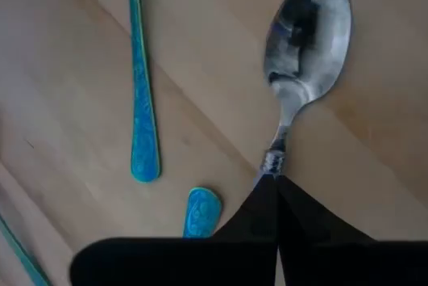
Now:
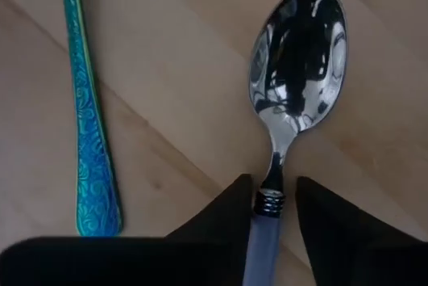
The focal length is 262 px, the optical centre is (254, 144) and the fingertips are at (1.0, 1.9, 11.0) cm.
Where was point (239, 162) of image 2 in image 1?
[253, 127]
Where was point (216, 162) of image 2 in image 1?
[234, 125]
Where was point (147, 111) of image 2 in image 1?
[184, 82]
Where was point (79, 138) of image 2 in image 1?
[134, 101]
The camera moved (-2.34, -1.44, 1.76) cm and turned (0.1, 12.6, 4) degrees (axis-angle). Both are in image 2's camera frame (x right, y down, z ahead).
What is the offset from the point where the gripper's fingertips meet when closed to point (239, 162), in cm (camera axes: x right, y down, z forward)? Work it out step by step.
Same point in image 1: (253, 127)
Lens distortion: small
With the camera's turn undone = (253, 127) rotated by (-0.1, -12.6, -4) degrees = (193, 129)
Parallax in x = 193 - 239 = -46 px
Pixels from centre = 193 - 254 = -61 px
Depth = (focal length × move right - pixels from centre × move ahead) / parallax = (262 × (-2.34) - (-61) × 1.76) / (-46) = (-613.08 - (-107.36)) / (-46) = -505.72 / (-46) = 11.0 cm
Right of the camera = (x - centre x) × depth / focal length = (239 - 254) × 11.0 / 262 = -0.6 cm
Down from the camera = (y - centre y) × depth / focal length = (162 - 144) × 11.0 / 262 = 0.8 cm
From the fingertips = (right, down, depth) - fingertips = (-0.6, 0.8, 11.0) - (1.0, 1.9, 11.0) = (-1.6, -1.1, 0.0) cm
Would closing now pinch that exact spot? maybe
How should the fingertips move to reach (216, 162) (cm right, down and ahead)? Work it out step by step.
Same point in image 1: (234, 125)
Lens distortion: small
With the camera's turn undone = (234, 125) rotated by (-0.1, -12.6, -4) degrees = (173, 128)
Parallax in x = 173 - 216 = -43 px
Pixels from centre = 173 - 254 = -81 px
Depth = (focal length × move right - pixels from centre × move ahead) / parallax = (262 × (-2.34) - (-81) × 1.76) / (-43) = (-613.08 - (-142.56)) / (-43) = -470.52 / (-43) = 10.9 cm
Right of the camera = (x - centre x) × depth / focal length = (216 - 254) × 10.9 / 262 = -1.6 cm
Down from the camera = (y - centre y) × depth / focal length = (162 - 144) × 10.9 / 262 = 0.7 cm
From the fingertips = (right, down, depth) - fingertips = (-1.6, 0.7, 10.9) - (1.0, 1.9, 11.0) = (-2.6, -1.2, -0.1) cm
Would closing now pinch that exact spot? maybe
